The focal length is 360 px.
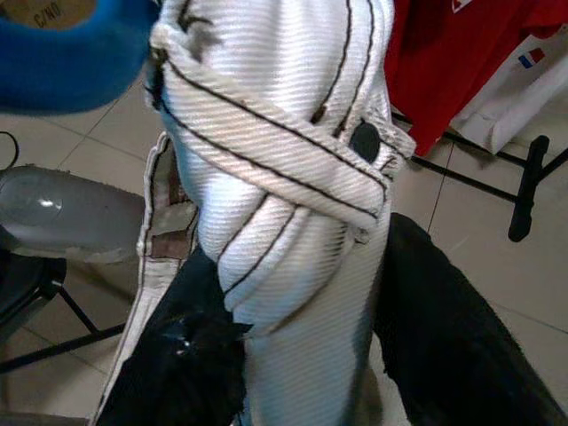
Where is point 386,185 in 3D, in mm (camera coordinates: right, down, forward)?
(19, -4, 66)

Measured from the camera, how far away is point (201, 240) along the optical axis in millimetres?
64

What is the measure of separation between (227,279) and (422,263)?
0.121ft

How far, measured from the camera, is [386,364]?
6.6 centimetres

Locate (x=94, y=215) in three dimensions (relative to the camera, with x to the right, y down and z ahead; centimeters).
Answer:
(-21.7, 0.9, 40.1)

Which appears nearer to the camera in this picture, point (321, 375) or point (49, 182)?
point (321, 375)

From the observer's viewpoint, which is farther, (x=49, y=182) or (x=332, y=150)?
(x=49, y=182)

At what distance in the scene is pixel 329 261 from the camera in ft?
0.205

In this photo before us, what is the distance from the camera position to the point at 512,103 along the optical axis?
0.794 metres

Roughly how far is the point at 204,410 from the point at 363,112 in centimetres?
6.0

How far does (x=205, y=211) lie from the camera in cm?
6.1

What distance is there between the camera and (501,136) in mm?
849

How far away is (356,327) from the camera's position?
0.228 feet

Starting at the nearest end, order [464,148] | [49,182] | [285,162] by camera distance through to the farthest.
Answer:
1. [285,162]
2. [49,182]
3. [464,148]

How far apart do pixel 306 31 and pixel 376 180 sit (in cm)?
2.9

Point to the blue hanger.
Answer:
(72, 62)

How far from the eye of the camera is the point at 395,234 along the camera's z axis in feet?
0.248

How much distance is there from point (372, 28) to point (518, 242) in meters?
1.064
